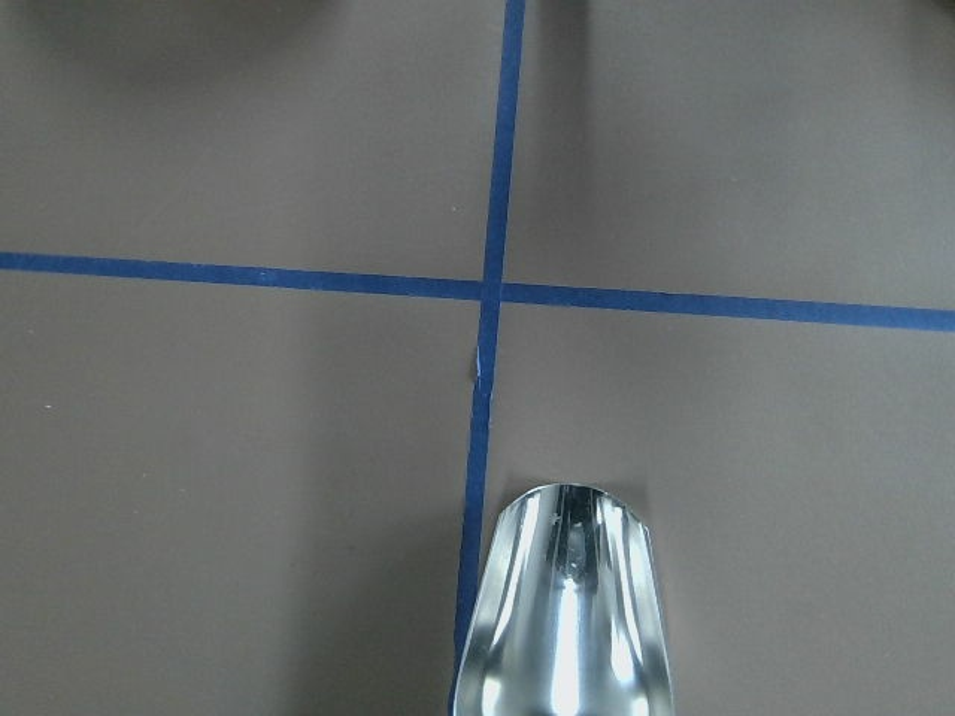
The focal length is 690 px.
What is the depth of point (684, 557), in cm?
33.7
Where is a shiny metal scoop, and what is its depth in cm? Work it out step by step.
Position in the image: (567, 610)
Endpoints: (476, 599), (660, 599)
Span in pixels = 660 − 476 = 184 px
Real span ≈ 8.6 cm
Depth = focal length × real span / span in pixels = 690 × 8.6 / 184 = 32.2 cm
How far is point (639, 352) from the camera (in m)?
0.341
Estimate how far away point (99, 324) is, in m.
0.378
